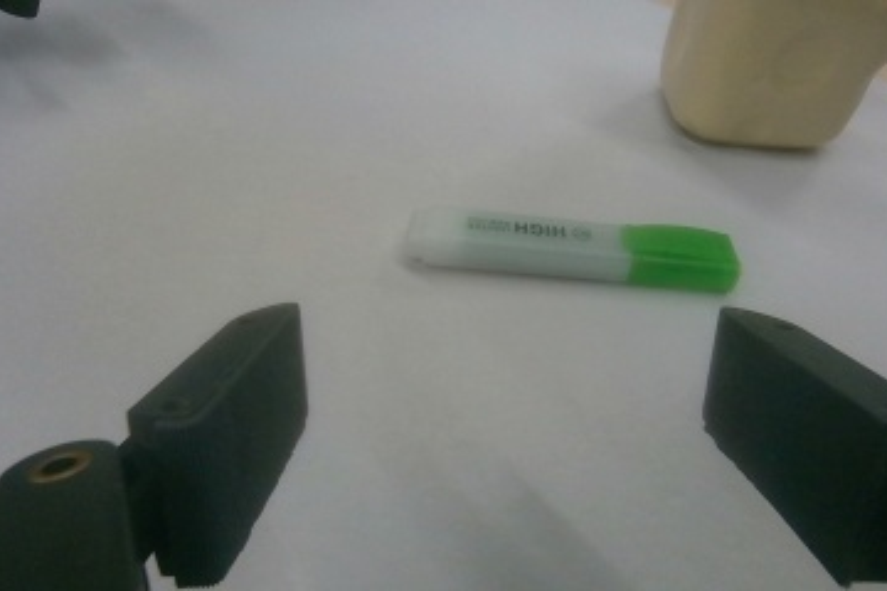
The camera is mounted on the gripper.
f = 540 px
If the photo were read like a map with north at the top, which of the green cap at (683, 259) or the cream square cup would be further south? The green cap
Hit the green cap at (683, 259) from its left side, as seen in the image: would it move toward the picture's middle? No
